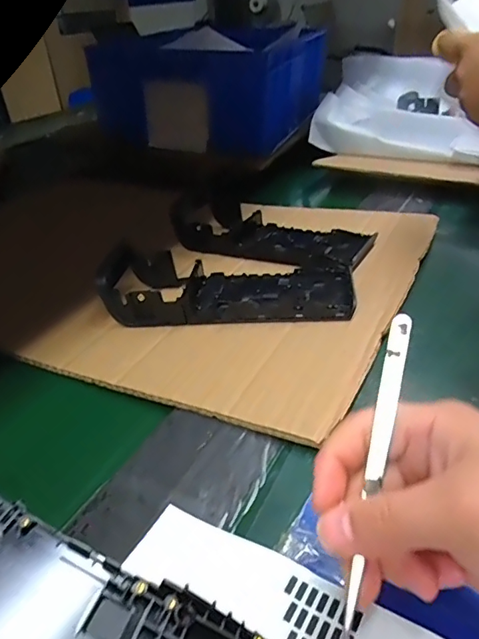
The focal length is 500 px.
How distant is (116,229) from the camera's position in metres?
0.711

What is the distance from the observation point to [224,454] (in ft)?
0.997

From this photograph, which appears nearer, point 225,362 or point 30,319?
point 225,362

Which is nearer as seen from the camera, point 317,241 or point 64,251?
point 317,241

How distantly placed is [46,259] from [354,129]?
0.506 m

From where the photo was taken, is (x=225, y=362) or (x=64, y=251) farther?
(x=64, y=251)

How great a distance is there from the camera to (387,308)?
0.416 meters

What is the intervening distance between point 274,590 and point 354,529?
0.067 m

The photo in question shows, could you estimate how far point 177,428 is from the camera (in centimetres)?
32.6

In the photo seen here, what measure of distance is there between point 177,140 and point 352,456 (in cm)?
67.3

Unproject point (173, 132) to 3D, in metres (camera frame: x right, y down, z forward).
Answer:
(-0.101, -0.287, 0.768)

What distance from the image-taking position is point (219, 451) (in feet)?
1.004

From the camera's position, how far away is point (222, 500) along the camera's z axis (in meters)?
0.275

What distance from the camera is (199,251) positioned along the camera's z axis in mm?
551

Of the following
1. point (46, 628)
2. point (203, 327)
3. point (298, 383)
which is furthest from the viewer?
point (203, 327)

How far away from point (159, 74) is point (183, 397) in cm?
60.5

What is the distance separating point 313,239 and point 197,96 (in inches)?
12.99

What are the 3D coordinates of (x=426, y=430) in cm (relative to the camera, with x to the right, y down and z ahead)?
(7.3, 4.4, 19.6)

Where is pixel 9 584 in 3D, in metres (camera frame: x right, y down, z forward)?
(-0.062, 0.071, 0.134)

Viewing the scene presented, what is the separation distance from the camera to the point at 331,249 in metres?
0.508

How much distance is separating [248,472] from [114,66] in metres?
0.689

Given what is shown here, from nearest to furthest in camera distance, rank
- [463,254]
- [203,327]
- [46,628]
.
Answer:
[46,628] < [203,327] < [463,254]

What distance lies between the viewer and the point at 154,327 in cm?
42.5
